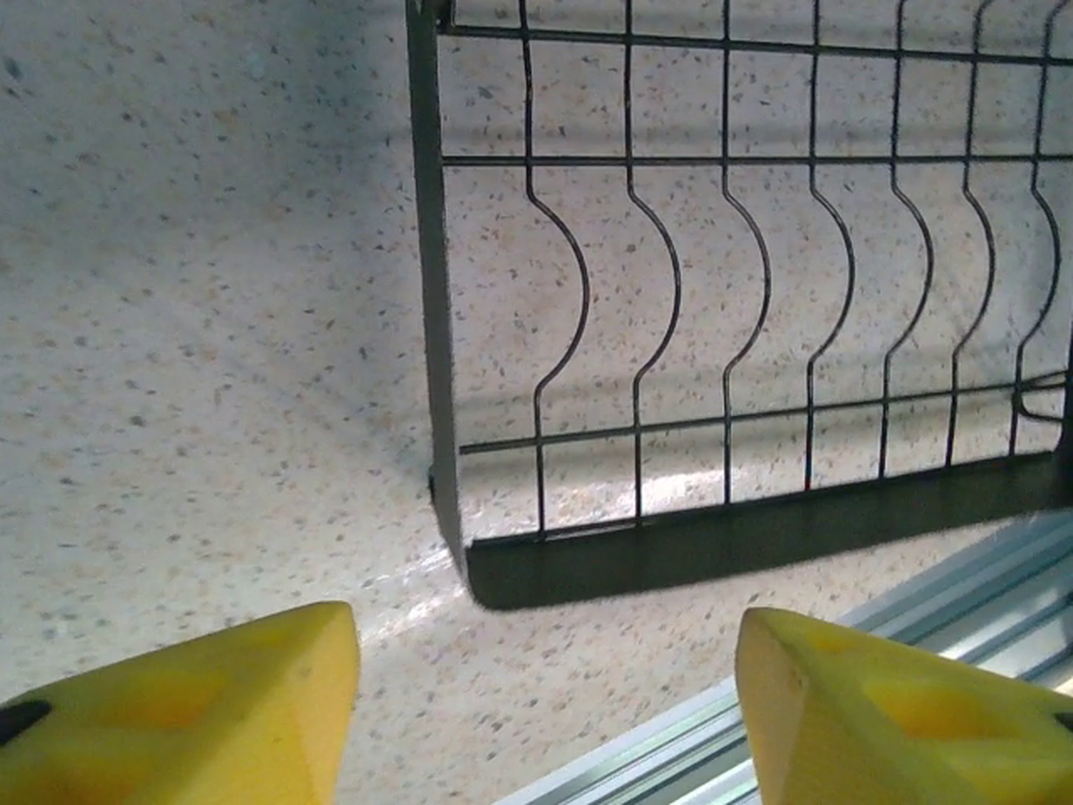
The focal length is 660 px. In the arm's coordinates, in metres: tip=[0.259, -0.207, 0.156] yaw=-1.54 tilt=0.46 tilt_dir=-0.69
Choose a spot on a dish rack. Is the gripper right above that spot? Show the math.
Dish rack: pixel (746, 285)
Going straight down, the gripper lands at: (419, 447)
Offset right in the picture ≈ 0.130 m
Offset up in the picture ≈ 0.058 m
Picture right, in the arm's axes = (cos(yaw), sin(yaw)) = (cos(-1.54), sin(-1.54)) = (0.031, -1.000)
Picture up, in the arm's axes = (-sin(yaw), cos(yaw)) = (1.000, 0.031)
Move = offset right × picture right + offset up × picture up = 0.130 × (0.031, -1.000) + 0.058 × (1.000, 0.031) = (0.062, -0.128) m
Goal = tip + move = (0.259, -0.207) + (0.062, -0.128) = (0.321, -0.335) m
Length of the move = √(0.062² + (-0.128)²) = 0.142 m
Lined up (within 0.02 m)? 0.142 ≥ 0.02, so no
